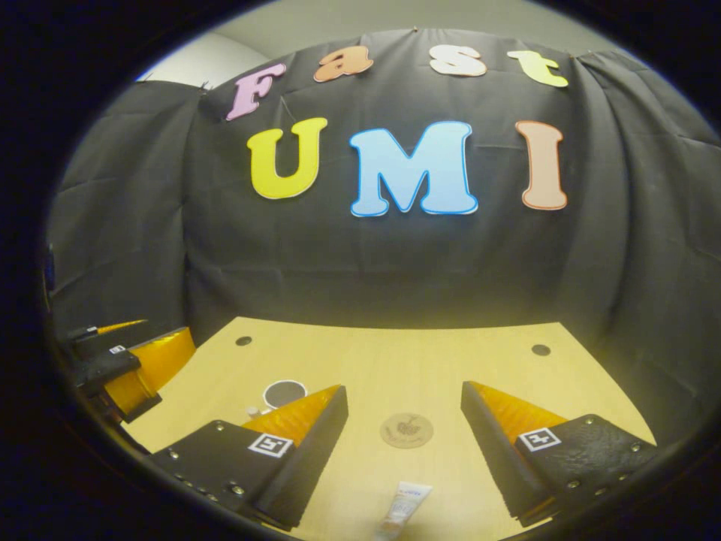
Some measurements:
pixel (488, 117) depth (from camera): 46.7 centimetres
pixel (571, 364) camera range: 35.8 centimetres
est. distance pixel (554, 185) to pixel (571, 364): 50.9 centimetres
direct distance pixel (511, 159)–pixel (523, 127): 12.8 centimetres
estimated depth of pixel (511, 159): 48.5 centimetres
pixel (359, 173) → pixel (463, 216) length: 30.6 centimetres
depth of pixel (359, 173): 64.0 centimetres
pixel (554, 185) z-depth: 46.4 centimetres
